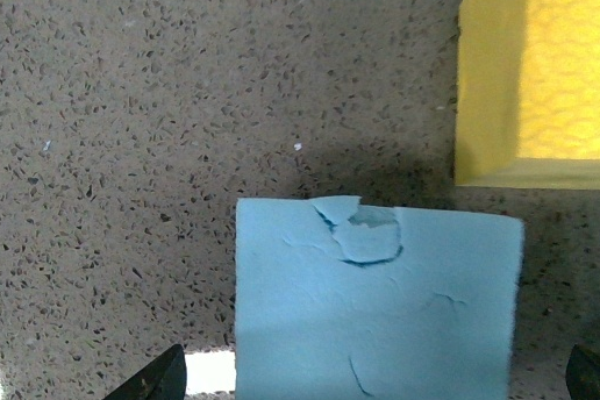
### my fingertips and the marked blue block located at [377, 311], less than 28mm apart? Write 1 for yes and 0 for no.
1

